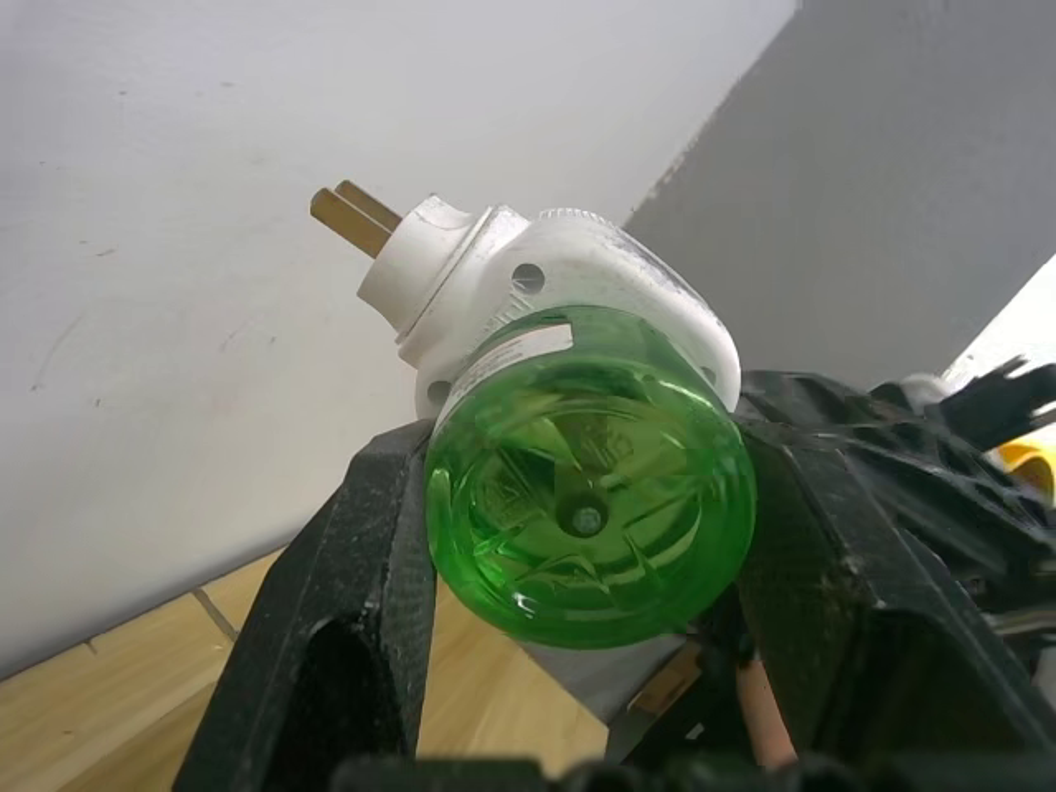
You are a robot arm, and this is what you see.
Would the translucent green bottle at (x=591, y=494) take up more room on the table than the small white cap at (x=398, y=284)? yes
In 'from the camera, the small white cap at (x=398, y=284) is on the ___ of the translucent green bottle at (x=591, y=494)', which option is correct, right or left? left
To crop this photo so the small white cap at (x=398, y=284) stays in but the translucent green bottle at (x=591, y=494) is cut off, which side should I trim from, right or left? right
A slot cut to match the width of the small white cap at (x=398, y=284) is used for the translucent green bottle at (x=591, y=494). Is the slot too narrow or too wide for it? too narrow
